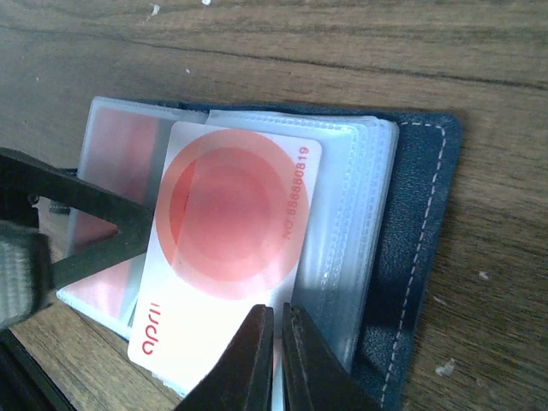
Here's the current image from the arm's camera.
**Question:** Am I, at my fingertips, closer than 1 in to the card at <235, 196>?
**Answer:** No

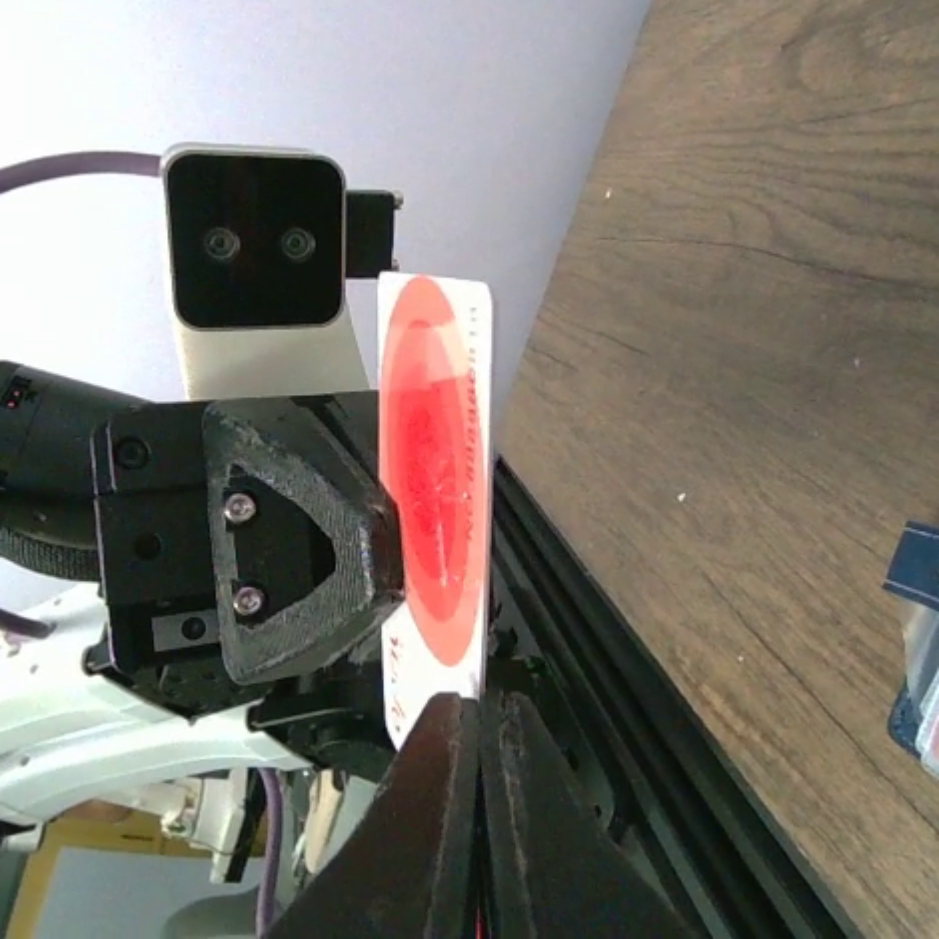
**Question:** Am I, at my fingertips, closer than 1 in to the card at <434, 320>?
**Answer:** No

